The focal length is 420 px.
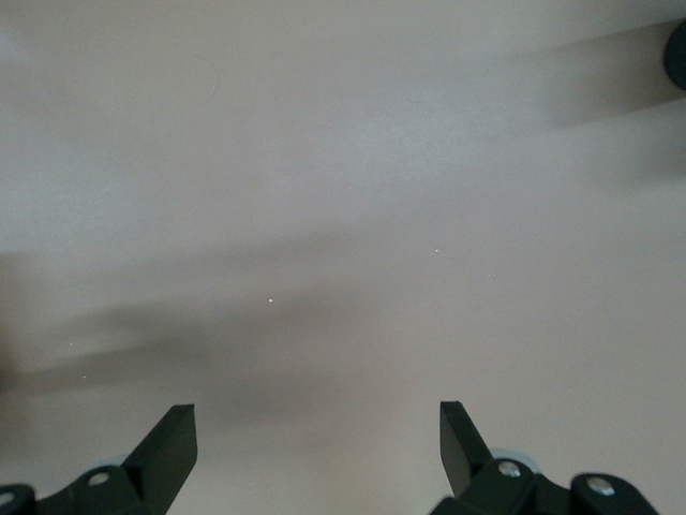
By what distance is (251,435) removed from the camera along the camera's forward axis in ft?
2.081

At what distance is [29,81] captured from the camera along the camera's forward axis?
0.556 m

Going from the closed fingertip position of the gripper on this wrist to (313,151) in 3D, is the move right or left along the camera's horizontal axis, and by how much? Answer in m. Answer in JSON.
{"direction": "left", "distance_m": 0.033}

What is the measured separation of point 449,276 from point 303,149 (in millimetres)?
267

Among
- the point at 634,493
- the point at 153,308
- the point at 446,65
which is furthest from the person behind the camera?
the point at 153,308

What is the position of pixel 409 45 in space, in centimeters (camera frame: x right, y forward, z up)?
(8.3, 53.4, 27.6)

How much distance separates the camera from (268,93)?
551 millimetres

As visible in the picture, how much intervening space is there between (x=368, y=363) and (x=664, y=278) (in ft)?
1.409

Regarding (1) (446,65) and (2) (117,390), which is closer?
(1) (446,65)

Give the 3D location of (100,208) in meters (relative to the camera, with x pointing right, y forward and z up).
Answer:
(-0.349, 0.584, 0.072)

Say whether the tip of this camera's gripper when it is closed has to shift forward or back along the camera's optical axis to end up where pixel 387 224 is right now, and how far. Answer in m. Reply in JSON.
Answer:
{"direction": "forward", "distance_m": 0.411}

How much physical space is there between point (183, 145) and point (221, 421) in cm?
41.0

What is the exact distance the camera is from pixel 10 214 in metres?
0.589

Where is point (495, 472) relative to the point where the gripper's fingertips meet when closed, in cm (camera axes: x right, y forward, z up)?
(4.9, -5.9, 0.5)

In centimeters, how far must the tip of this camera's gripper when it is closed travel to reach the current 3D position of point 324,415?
49.4

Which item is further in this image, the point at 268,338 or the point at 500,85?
the point at 268,338

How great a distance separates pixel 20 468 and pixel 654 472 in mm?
981

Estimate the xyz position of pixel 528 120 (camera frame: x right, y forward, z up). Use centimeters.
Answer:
(24.2, 54.4, 18.3)

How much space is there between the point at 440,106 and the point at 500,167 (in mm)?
115

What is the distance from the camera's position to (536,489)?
0.100 metres

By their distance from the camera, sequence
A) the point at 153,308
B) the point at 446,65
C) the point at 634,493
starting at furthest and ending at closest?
1. the point at 153,308
2. the point at 446,65
3. the point at 634,493

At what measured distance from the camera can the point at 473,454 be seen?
11.5 cm

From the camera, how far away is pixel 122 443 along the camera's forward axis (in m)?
0.643

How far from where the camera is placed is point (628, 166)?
54.7 centimetres

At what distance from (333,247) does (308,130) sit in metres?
0.162

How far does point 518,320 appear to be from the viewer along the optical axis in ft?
1.933

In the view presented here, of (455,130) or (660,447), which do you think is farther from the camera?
(660,447)
